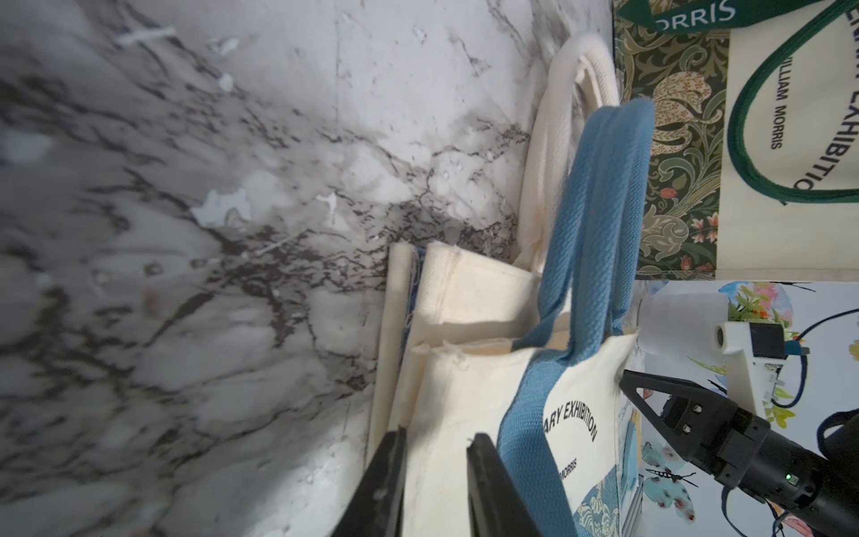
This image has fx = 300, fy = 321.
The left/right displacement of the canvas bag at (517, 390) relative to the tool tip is 1.5 in right.
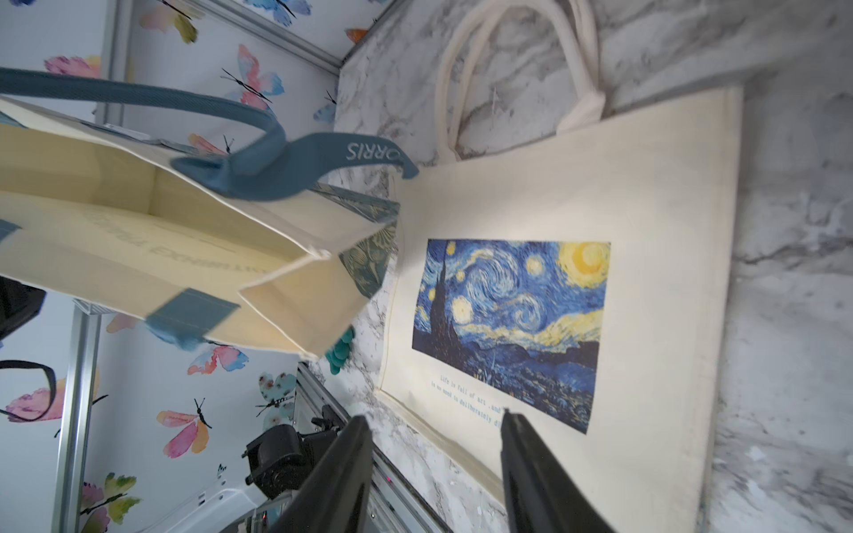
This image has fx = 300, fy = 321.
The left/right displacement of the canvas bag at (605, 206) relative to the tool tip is 5.6 in right.
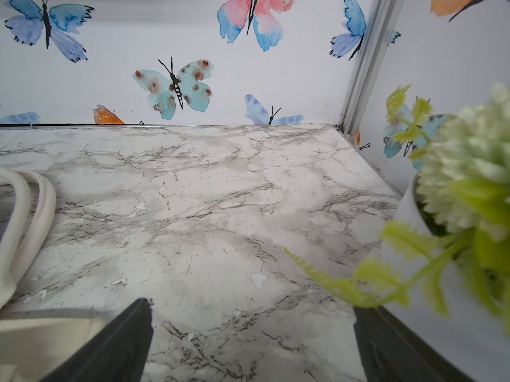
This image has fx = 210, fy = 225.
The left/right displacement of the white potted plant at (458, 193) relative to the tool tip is 3.0 in right.
